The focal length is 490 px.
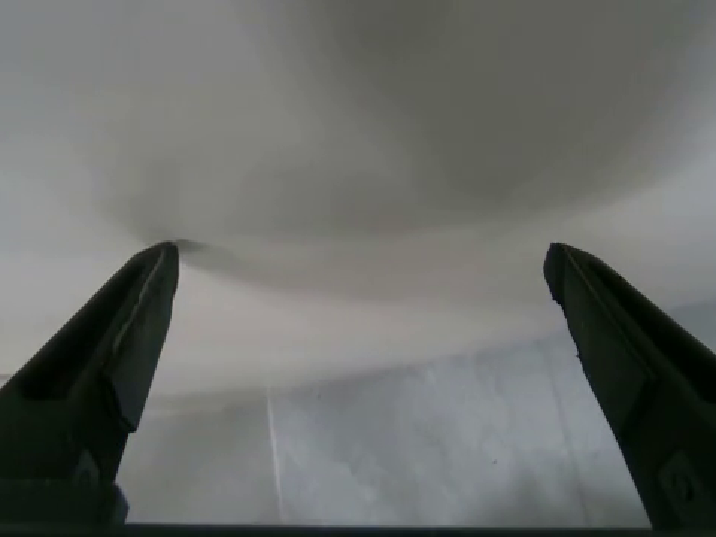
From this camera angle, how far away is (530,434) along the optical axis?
2.053 feet

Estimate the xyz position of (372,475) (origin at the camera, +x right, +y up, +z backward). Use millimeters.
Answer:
(21, -331, -782)

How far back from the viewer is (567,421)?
0.598 m

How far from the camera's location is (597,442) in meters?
0.573

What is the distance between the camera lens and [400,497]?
743 millimetres

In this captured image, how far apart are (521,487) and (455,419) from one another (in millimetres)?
116

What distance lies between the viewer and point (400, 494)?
29.29 inches

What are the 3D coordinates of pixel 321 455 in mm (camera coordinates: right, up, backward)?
(-65, -328, -852)

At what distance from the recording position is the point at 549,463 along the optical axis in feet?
1.986

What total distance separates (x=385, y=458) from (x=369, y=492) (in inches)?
2.69

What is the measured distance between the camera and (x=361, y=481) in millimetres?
793

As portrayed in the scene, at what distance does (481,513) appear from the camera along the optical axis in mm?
657

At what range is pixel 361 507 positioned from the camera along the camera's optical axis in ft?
2.591

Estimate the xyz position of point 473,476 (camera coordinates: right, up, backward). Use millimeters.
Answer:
(155, -282, -670)
